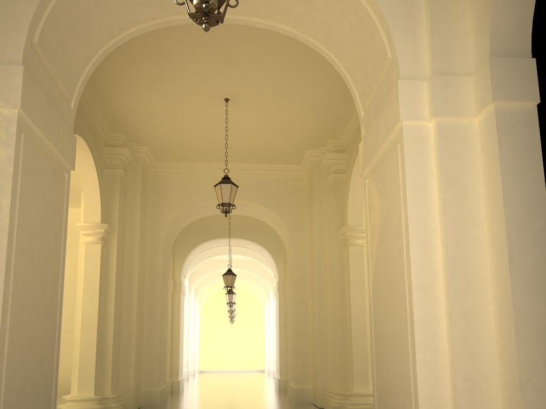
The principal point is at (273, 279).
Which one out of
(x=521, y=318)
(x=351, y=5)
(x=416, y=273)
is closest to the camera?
(x=521, y=318)

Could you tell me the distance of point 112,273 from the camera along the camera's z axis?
10.8 metres

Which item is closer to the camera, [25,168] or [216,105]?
[25,168]

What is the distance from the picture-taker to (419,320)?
4.26m

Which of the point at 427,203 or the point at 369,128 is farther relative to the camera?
the point at 369,128

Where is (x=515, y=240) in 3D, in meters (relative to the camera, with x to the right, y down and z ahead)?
(2.09, -0.33, 4.02)

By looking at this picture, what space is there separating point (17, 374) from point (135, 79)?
6.69 m

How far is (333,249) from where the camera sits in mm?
11460

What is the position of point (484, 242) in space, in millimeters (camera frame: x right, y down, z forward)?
(1960, -341, 4318)

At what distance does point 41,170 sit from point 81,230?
21.1ft

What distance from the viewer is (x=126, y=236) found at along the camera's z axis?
11.6 m

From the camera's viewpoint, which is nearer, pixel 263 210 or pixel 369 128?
pixel 369 128

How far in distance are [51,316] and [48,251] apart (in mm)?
707

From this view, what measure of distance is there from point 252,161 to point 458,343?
9826 mm

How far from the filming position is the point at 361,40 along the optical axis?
5.31m

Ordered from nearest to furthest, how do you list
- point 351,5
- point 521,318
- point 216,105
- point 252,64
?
1. point 521,318
2. point 351,5
3. point 252,64
4. point 216,105

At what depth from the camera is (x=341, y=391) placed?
10.6 metres

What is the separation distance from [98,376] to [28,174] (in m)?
6.79

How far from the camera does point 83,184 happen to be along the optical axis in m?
10.3

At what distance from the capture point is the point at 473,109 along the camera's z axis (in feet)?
14.7

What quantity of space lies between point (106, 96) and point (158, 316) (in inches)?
218

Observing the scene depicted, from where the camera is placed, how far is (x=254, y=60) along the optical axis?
27.7ft

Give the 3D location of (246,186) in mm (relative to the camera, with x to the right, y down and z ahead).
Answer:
(-761, -2625, 13197)
